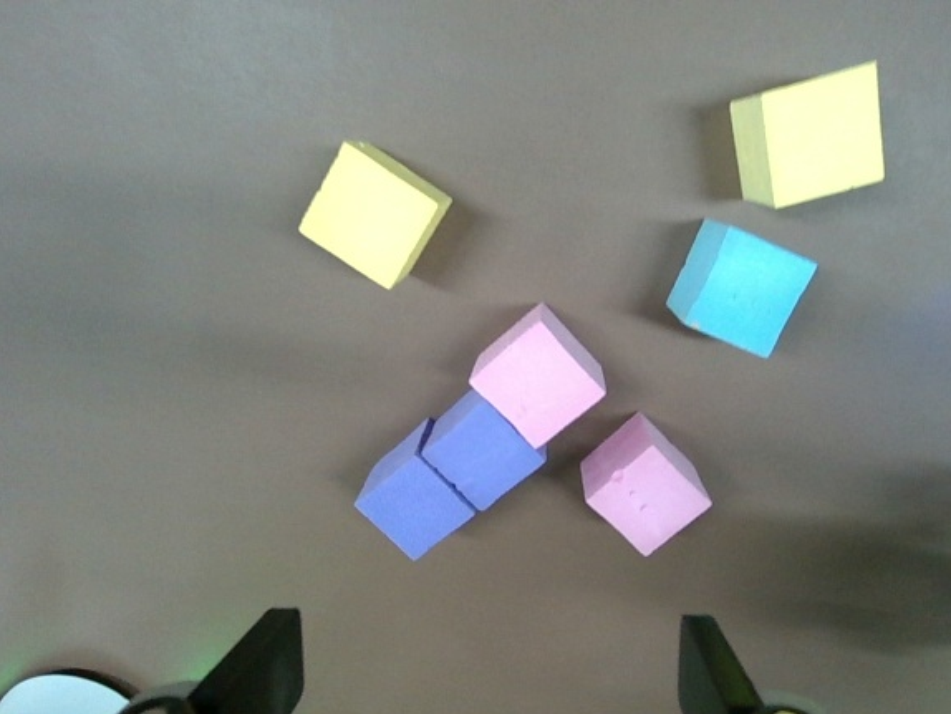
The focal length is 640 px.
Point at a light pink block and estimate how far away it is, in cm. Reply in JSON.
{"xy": [535, 373], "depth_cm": 39.9}
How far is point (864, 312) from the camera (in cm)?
43.9
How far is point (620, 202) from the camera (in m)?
0.419
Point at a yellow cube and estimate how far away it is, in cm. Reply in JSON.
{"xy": [804, 136], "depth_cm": 34.3}
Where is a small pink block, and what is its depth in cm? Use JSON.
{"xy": [643, 484], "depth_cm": 42.5}
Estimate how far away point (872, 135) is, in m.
0.342
